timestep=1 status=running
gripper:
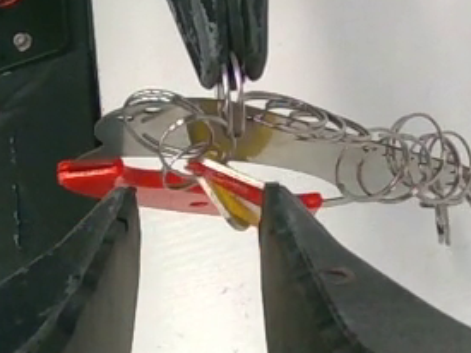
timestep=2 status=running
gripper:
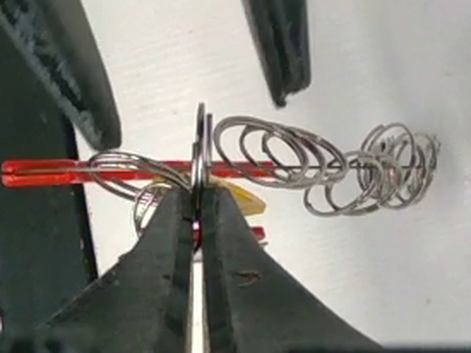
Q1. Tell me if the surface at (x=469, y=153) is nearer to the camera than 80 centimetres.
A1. Yes

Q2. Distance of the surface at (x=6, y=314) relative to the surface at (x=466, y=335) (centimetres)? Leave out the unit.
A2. 25.9

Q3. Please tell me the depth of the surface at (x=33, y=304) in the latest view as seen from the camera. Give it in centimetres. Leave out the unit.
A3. 43.7

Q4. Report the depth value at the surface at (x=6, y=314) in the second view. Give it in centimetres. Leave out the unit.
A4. 44.2

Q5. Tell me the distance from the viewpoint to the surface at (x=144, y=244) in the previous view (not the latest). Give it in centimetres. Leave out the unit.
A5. 47.4

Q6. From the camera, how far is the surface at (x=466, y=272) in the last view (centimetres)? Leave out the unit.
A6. 36.7

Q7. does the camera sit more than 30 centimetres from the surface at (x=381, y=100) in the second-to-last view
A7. Yes

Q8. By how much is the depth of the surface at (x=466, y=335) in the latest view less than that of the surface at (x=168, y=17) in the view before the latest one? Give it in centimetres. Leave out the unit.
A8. 15.1

